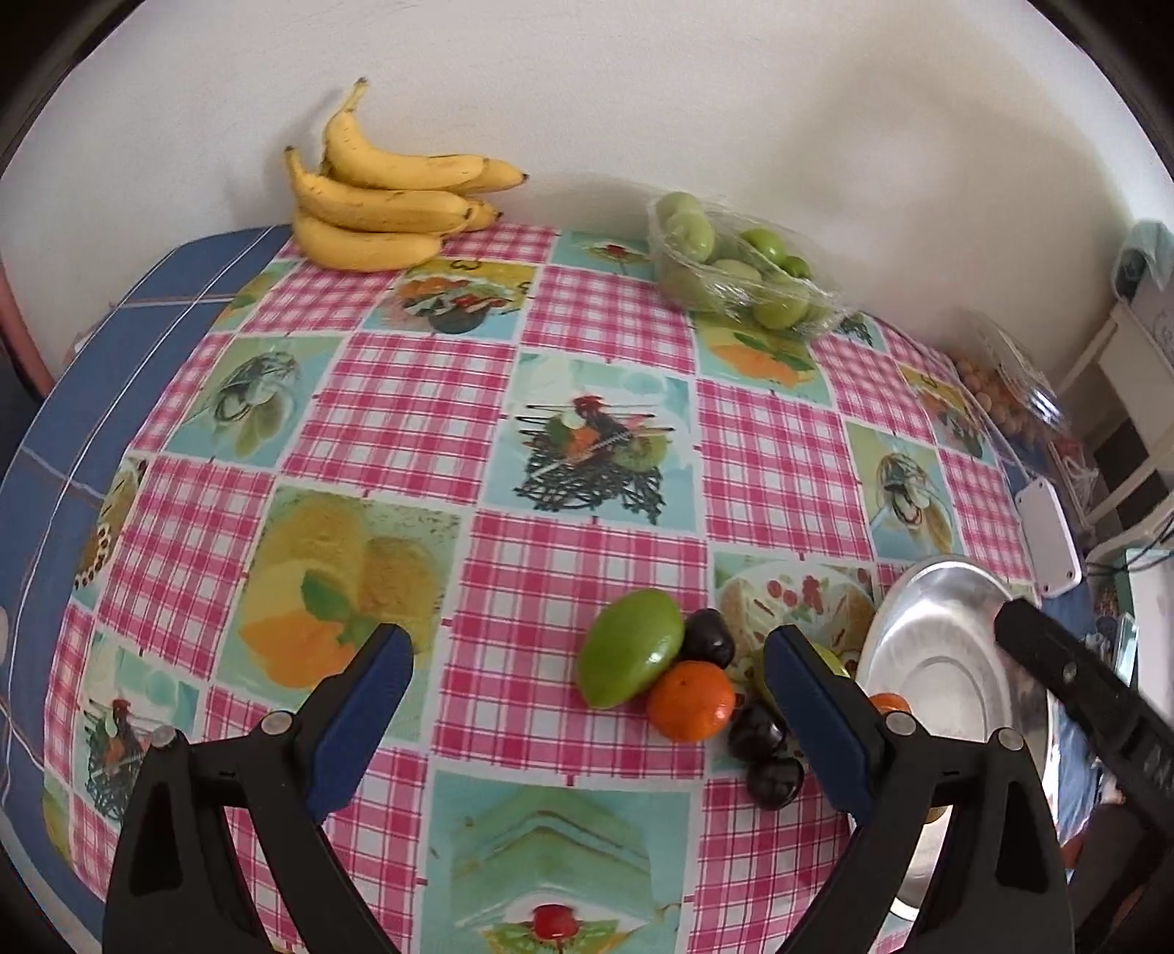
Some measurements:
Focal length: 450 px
Operator: On the image's horizontal axis, does the large steel bowl at (931, 650) fall left or right of the orange at (690, 700)?
Robot: right
Operator: Given that the large steel bowl at (931, 650) won't move, must the green fruit at (633, 641) go left or right to reach it?
Robot: right
